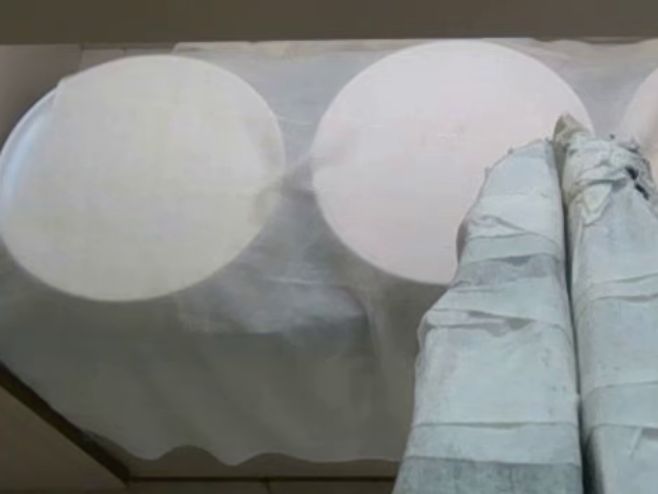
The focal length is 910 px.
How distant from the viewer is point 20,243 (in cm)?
78.5

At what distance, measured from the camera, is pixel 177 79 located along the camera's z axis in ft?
2.760

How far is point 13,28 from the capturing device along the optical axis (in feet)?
1.460

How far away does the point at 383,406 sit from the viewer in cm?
81.7

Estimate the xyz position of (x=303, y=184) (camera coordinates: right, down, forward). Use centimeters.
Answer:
(-1.7, -5.3, 77.1)

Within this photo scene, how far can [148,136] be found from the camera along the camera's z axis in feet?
2.686

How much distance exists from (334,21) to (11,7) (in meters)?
0.143

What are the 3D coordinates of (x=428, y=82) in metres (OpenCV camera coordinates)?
(0.091, -0.146, 0.792)

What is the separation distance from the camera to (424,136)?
0.766 meters

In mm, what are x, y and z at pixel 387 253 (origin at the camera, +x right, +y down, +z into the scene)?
(50, 5, 724)

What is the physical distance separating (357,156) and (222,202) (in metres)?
0.118

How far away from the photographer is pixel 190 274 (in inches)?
29.67

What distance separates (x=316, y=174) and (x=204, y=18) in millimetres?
356

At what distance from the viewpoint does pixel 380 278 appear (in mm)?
721

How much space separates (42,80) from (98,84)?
6.7 cm

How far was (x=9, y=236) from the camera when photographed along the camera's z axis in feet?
2.587

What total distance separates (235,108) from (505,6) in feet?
1.519

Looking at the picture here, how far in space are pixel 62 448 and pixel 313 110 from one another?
459mm
